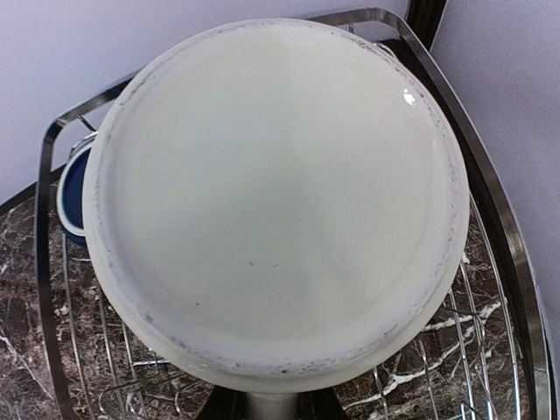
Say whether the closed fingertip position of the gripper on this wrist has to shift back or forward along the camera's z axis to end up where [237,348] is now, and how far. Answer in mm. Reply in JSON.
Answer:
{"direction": "back", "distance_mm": 34}

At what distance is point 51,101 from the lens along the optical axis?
0.825ft

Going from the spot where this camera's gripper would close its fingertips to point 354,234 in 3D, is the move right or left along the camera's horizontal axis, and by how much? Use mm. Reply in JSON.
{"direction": "right", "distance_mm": 19}

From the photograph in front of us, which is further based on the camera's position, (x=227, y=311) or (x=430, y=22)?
(x=430, y=22)

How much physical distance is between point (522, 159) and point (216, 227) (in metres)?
0.322

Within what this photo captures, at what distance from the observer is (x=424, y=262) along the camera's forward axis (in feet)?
0.209

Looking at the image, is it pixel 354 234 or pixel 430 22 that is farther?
pixel 430 22

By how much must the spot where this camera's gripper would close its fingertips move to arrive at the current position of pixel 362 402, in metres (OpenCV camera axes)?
(0.077, 0.111, 0.118)

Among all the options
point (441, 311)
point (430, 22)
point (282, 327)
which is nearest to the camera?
point (282, 327)

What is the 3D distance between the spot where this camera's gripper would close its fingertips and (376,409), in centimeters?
18.8

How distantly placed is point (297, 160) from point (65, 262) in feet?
1.108

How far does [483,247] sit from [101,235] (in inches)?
11.43

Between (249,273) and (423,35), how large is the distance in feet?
1.269

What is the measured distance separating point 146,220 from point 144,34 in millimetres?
252

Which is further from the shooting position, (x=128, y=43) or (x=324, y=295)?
(x=128, y=43)

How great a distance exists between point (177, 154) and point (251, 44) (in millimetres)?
38

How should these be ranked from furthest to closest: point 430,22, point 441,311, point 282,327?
point 430,22 > point 441,311 > point 282,327

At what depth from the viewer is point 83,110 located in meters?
0.204

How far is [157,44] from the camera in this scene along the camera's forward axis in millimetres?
248

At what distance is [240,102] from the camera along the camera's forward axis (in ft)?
0.245

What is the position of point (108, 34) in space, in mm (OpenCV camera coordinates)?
(-150, -161, 214)

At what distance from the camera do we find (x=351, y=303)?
0.063 metres

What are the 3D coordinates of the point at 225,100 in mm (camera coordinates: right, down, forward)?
(-12, -29, 75)

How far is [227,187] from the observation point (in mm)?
70

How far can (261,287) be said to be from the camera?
0.212 feet

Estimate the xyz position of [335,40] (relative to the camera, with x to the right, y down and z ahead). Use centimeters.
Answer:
(1.8, -4.9, 7.5)

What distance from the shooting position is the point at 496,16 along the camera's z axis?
0.187m
